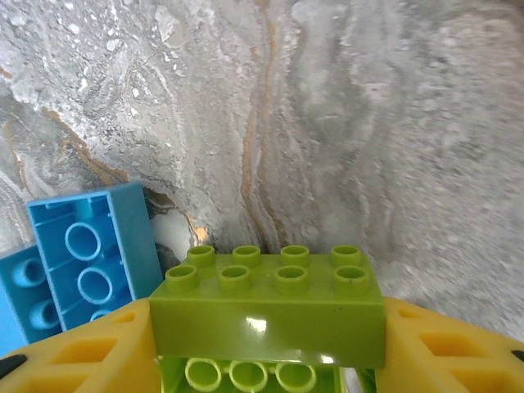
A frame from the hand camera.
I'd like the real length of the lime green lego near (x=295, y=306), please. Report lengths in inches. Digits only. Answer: 2
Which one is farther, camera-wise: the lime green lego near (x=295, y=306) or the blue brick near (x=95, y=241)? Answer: blue brick
